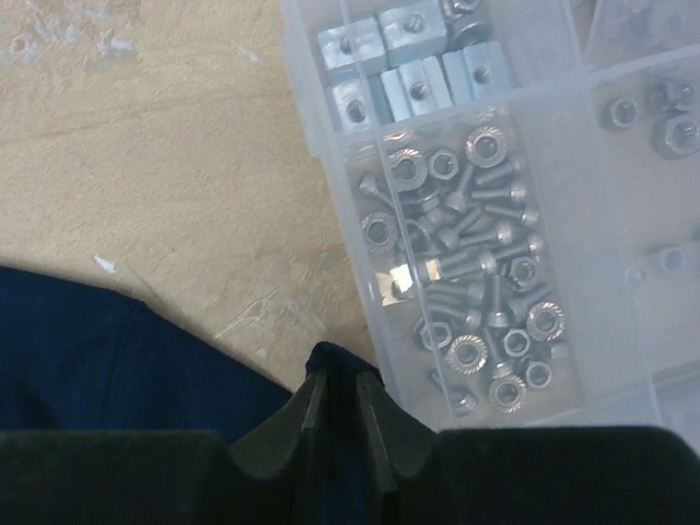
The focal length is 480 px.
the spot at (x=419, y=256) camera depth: 6.0 in
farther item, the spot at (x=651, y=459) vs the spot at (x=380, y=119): the spot at (x=380, y=119)
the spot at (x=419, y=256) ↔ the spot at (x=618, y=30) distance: 3.9 in
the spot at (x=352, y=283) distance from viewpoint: 6.1 in
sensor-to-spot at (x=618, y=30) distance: 6.1 in
